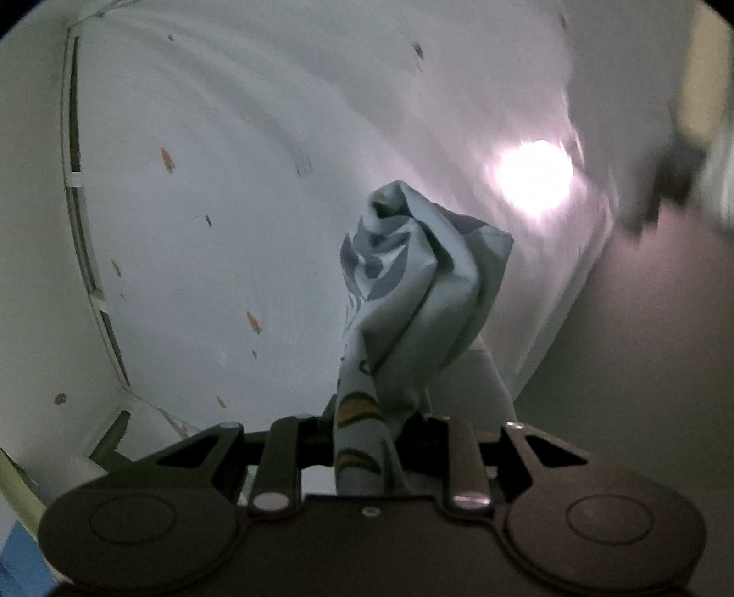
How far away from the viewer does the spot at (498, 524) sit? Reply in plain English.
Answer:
The depth is 49 mm.
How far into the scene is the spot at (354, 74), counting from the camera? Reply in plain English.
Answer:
I'd estimate 460 mm.
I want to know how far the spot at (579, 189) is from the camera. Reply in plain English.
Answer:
I'd estimate 470 mm.
